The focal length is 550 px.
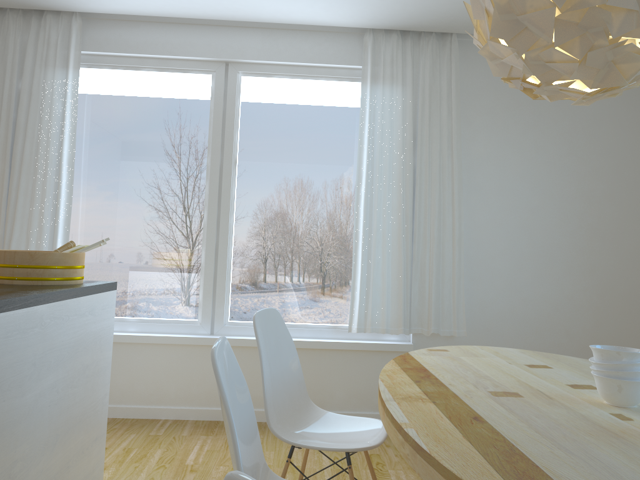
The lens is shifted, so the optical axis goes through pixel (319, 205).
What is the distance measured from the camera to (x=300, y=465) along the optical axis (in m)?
2.94

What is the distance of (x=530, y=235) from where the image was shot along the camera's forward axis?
3871mm

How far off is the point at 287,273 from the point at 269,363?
176 cm

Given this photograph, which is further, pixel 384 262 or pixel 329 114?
pixel 329 114

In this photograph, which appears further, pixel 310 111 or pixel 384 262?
pixel 310 111

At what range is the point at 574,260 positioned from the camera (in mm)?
3869

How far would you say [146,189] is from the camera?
3875mm

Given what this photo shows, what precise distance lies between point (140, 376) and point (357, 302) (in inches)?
59.7

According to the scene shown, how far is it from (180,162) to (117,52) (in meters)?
0.88

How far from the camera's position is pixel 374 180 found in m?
3.80

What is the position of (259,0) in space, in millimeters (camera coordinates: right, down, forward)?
(-380, -1292, 3489)

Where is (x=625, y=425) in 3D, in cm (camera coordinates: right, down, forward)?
(76, 55, 137)

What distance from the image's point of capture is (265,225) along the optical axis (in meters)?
3.89

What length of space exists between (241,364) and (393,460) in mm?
1183

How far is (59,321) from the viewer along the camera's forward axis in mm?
2062

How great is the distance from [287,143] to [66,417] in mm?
2318

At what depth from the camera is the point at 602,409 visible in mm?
1521

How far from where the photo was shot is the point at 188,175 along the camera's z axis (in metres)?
3.89

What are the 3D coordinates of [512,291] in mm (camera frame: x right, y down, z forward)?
(1336, 599, 3832)

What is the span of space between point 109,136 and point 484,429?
132 inches
